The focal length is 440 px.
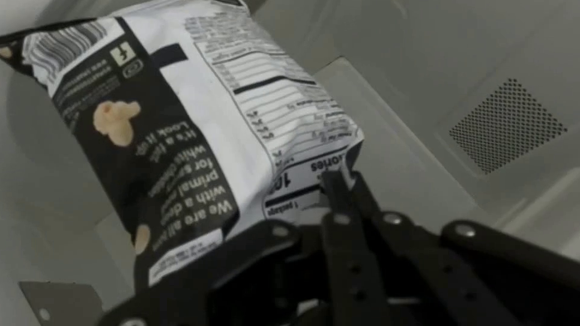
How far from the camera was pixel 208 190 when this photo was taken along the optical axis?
170mm

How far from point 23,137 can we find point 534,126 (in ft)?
1.17

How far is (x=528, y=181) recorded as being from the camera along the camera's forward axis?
1.266 feet

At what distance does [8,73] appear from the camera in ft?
0.69

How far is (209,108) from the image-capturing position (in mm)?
183

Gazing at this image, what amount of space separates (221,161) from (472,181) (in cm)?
34.4

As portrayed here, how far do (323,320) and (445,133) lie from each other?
385 mm

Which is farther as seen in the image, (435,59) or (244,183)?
(435,59)

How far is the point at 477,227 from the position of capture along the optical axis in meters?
0.12

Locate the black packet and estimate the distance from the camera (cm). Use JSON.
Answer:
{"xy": [196, 131], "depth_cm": 17.8}

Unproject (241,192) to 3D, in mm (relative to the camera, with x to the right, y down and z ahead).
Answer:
(-19, 11, 170)

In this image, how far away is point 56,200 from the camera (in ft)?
1.15

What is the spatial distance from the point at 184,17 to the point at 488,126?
28.7 centimetres

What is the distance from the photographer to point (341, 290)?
0.09m

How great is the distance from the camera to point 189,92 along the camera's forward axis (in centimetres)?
18.5

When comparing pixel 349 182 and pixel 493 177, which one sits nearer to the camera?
pixel 349 182

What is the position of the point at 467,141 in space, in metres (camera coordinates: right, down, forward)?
(0.163, -0.020, 0.421)

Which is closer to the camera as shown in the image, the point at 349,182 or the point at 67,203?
the point at 349,182
